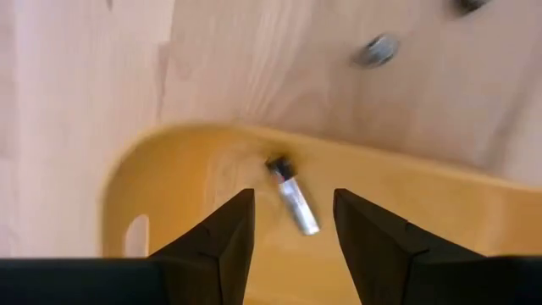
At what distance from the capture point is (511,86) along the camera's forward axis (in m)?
0.146

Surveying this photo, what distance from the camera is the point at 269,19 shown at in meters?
0.148

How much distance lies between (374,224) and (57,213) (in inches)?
8.70

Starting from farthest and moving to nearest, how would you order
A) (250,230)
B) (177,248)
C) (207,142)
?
(207,142) > (250,230) > (177,248)

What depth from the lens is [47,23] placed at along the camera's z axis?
0.524ft

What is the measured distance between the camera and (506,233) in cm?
16.6

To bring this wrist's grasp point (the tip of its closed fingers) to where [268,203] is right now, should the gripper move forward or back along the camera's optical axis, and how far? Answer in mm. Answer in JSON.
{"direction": "forward", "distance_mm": 67}

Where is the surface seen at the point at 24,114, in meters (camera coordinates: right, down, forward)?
(-0.162, -0.026, 0.177)

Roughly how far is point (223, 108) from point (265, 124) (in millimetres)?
27

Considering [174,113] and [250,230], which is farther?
[174,113]

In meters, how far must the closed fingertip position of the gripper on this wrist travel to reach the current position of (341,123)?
0.070

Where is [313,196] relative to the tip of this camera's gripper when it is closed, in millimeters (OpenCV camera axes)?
(15, 7, 63)

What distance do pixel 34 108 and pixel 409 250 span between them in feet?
0.732

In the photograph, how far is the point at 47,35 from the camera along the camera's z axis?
0.162 m

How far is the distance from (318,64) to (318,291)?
151 millimetres

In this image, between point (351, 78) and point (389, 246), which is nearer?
point (389, 246)

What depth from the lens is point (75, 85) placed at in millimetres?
168

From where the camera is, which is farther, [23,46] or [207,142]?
[23,46]

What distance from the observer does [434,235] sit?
6.9 cm

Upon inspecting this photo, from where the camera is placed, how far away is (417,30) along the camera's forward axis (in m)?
0.143

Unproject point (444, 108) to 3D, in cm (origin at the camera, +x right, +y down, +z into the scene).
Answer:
(9.6, -2.6, 15.2)

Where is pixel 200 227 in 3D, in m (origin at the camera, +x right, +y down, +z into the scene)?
(-0.019, 0.019, 0.072)

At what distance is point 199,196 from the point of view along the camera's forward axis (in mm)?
127

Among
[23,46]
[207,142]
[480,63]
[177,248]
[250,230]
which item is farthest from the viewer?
[23,46]

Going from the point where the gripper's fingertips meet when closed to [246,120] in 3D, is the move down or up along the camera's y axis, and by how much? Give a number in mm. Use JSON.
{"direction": "up", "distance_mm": 40}

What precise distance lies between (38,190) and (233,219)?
0.629 ft

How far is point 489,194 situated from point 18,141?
11.89 inches
